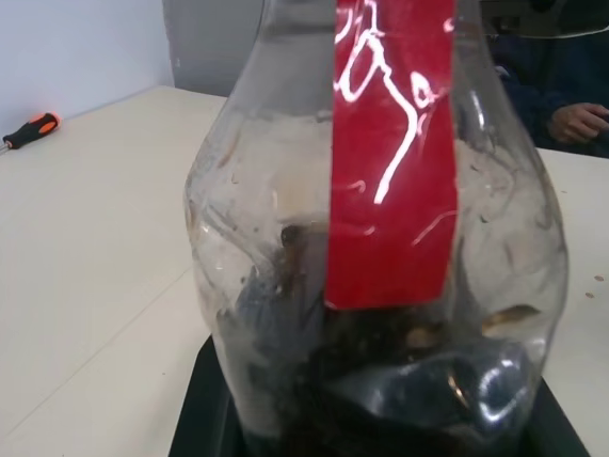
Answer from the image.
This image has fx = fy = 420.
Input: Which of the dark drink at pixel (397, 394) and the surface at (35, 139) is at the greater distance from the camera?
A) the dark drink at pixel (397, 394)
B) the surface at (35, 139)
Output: B
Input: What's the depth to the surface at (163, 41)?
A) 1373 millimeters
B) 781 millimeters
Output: B
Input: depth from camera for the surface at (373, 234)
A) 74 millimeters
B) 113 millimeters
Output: A
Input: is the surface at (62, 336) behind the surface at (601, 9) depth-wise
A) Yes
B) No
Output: A
